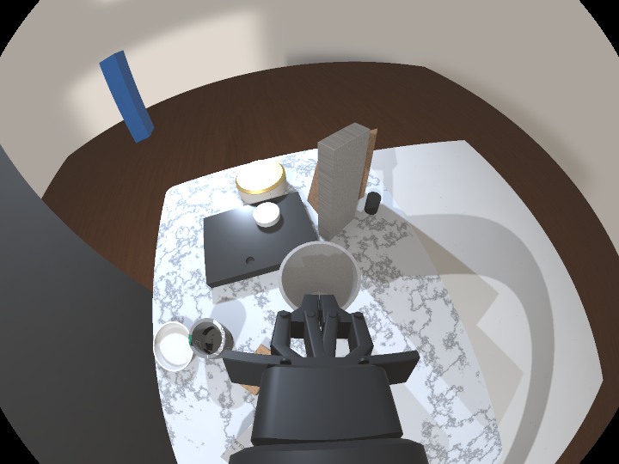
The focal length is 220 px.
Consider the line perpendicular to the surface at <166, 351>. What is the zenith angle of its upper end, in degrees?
0
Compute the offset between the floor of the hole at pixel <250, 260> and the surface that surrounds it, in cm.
0.3
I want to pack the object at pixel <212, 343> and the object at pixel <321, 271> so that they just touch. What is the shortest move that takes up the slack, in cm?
8.3
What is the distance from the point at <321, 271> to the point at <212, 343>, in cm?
16.3
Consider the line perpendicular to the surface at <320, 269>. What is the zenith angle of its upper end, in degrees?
84
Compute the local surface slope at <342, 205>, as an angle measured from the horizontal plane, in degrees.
90
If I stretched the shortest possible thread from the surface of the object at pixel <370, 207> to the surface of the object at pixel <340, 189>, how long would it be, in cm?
2.3
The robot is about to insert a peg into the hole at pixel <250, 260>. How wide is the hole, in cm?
1.2
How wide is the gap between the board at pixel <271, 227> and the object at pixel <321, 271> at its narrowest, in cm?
4.1
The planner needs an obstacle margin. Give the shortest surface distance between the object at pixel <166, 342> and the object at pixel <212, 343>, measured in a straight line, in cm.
0.8
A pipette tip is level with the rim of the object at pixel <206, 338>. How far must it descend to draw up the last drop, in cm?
3.0
